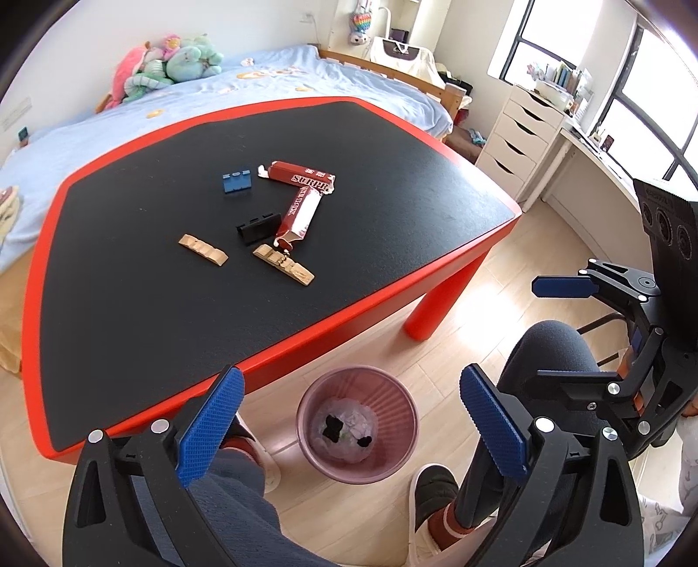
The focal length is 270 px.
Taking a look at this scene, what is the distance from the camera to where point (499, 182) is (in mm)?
1342

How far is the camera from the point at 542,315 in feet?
2.974

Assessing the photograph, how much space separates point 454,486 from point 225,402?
1.944 feet

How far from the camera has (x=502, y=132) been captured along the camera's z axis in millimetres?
1150

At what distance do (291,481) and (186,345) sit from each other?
1.628 feet

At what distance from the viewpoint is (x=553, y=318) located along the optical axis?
91.2 centimetres

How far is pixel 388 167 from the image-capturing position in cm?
35.0

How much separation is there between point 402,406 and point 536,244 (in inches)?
49.02

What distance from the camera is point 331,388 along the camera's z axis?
0.517m

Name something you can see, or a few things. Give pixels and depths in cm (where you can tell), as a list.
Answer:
- red leg (441, 305): 60.6 cm
- blue clip (235, 181): 26.2 cm
- black clip (258, 227): 22.7 cm
- pink trash bin (395, 457): 41.7 cm
- bed (130, 127)
- red-edged table (349, 307): 21.4 cm

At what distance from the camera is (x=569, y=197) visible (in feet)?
4.545

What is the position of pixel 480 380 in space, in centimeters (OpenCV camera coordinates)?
(4.9, 3.3, 9.2)

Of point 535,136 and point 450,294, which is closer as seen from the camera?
point 450,294

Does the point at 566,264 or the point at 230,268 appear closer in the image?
the point at 230,268

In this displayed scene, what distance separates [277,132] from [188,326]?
34.4 centimetres

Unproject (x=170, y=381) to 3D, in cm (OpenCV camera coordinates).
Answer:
(-13.0, 6.1, 15.3)

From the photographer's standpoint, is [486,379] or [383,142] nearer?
[486,379]

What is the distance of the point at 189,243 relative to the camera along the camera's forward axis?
21.6 centimetres
